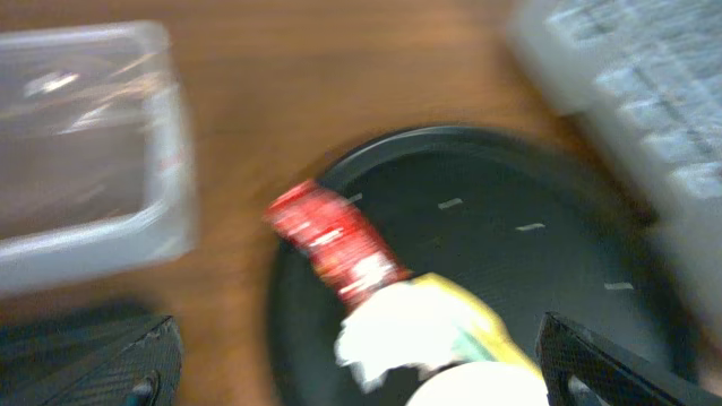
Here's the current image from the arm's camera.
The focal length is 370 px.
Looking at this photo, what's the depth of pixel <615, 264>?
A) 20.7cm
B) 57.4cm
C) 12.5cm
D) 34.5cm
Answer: D) 34.5cm
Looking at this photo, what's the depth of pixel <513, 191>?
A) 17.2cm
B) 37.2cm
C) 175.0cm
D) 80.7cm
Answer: B) 37.2cm
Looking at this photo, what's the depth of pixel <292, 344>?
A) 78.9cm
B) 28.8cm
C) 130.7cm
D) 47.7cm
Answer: B) 28.8cm
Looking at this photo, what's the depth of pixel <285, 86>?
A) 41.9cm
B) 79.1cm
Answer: A) 41.9cm
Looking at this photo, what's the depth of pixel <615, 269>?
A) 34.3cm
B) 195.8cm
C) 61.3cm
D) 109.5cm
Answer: A) 34.3cm
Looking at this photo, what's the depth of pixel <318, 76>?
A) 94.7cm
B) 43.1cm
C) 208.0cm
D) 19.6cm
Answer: B) 43.1cm
